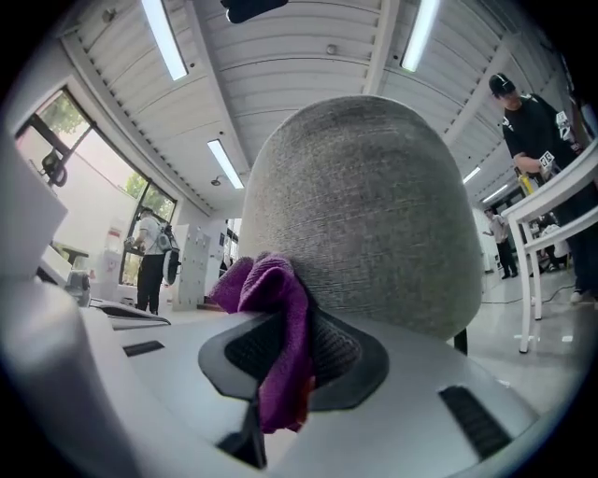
Which sits closer to the camera, the spot at [227, 214] or the spot at [181, 251], in this frame?
[1] the spot at [227, 214]
[2] the spot at [181, 251]
Answer: 2
The spot at [227, 214] from the spot at [176, 158], distance?
[1] 3.7 ft
[2] 7.5 ft
Answer: 2
What depth does the camera see the spot at [176, 158] at?
[1] 10.2 ft
[2] 7.0 ft
Answer: 2
Is the spot at [264, 117] at less than 10 ft from the camera?
[1] No
[2] Yes
Answer: 2
